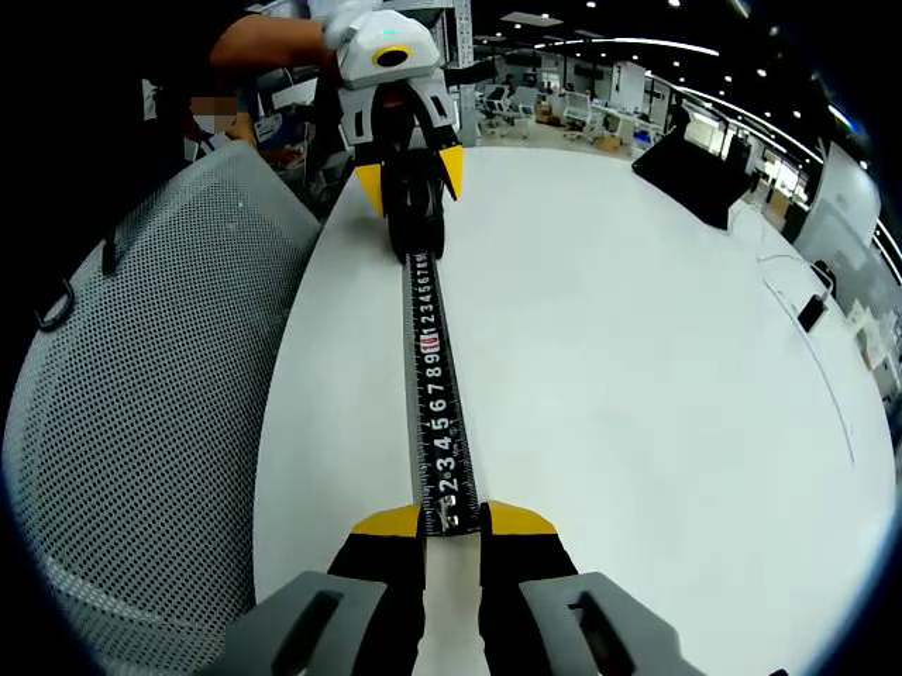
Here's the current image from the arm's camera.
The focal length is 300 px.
### The tape measure is how far from the camera? Roughly is fine.
Roughly 115mm from the viewpoint.

### To grasp the tape measure, what opening width is needed? Roughly is fine.
roughly 23mm

